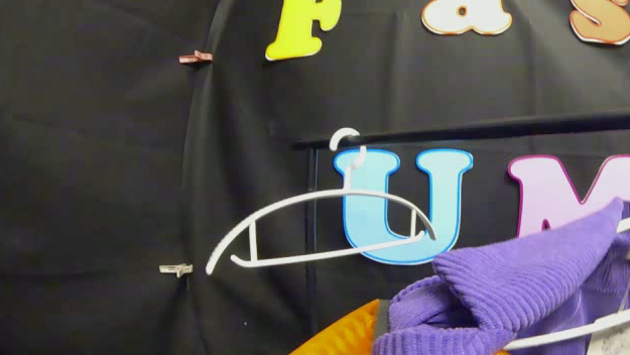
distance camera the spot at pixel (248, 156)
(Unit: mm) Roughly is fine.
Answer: 887
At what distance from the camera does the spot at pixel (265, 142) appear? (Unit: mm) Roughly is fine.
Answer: 865
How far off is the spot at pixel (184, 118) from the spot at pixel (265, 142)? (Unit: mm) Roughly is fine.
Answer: 316
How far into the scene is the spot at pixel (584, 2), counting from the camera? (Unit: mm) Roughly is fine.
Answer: 484
